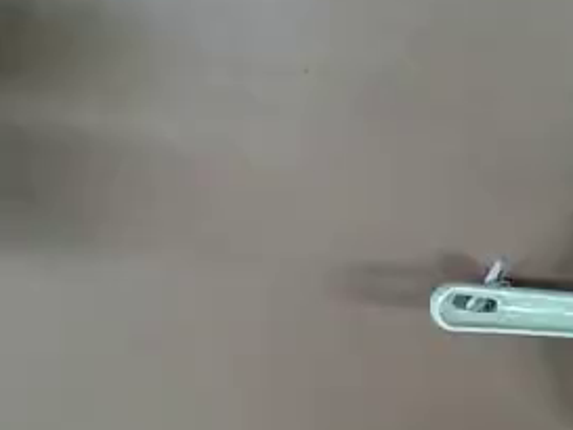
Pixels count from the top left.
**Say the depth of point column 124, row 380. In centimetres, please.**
65cm

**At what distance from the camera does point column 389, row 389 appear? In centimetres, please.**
62cm

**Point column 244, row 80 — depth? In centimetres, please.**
60cm

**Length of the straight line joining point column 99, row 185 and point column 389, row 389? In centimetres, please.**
27cm

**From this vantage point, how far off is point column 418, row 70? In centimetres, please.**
58cm

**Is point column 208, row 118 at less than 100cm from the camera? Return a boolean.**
True

